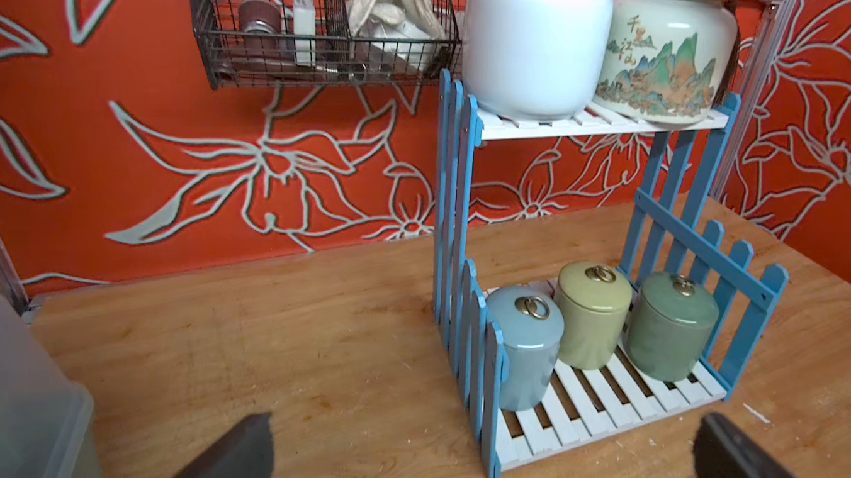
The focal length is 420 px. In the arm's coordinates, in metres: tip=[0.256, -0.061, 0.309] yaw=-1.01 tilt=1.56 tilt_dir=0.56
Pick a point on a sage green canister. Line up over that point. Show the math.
Sage green canister: at (675, 316)
Going straight down, the gripper lands: below the picture
Offset right in the picture ≈ 0.220 m
Offset up in the picture ≈ 0.271 m
Picture right, in the arm's axes = (cos(yaw), sin(yaw)) = (cos(-1.01), sin(-1.01)) = (0.532, -0.847)
Picture up, in the arm's axes = (-sin(yaw), cos(yaw)) = (0.847, 0.532)
Move = offset right × picture right + offset up × picture up = 0.220 × (0.532, -0.847) + 0.271 × (0.847, 0.532) = (0.347, -0.042) m
New position = tip + move = (0.256, -0.061) + (0.347, -0.042) = (0.603, -0.103) m
Length of the move = √(0.347² + (-0.042)²) = 0.350 m
Lined up already (within 0.02 m)? 0.350 ≥ 0.02, so no
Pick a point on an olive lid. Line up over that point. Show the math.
Olive lid: at (595, 285)
Going straight down, the gripper lands: below the picture
Offset right in the picture ≈ 0.140 m
Offset up in the picture ≈ 0.296 m
Picture right, in the arm's axes = (cos(yaw), sin(yaw)) = (cos(-1.01), sin(-1.01)) = (0.532, -0.847)
Picture up, in the arm's axes = (-sin(yaw), cos(yaw)) = (0.847, 0.532)
Move = offset right × picture right + offset up × picture up = 0.140 × (0.532, -0.847) + 0.296 × (0.847, 0.532) = (0.325, 0.039) m
New position = tip + move = (0.256, -0.061) + (0.325, 0.039) = (0.581, -0.022) m
Length of the move = √(0.325² + 0.039²) = 0.327 m
Lined up already (within 0.02 m)? 0.327 ≥ 0.02, so no
